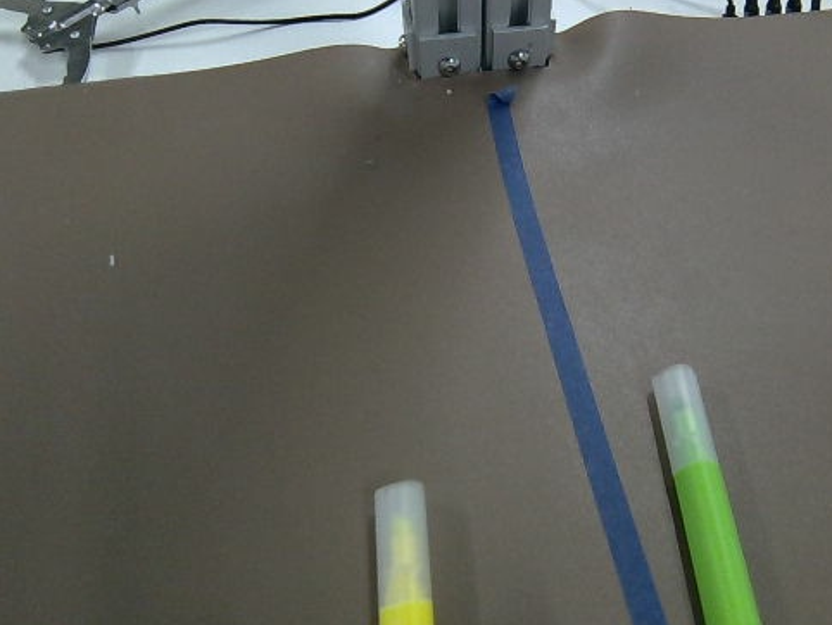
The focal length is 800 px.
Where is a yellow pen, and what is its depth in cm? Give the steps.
Location: (406, 612)
Endpoints: (378, 598), (430, 595)
Span in pixels = √((430 − 378)² + (598 − 595)²) = 52 px
Physical span ≈ 1.5 cm
Depth = focal length × physical span ÷ span in pixels = 800 × 1.5 ÷ 52 = 23.1 cm
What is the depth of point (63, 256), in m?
0.31
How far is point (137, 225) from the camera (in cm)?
31.7
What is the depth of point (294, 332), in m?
0.29
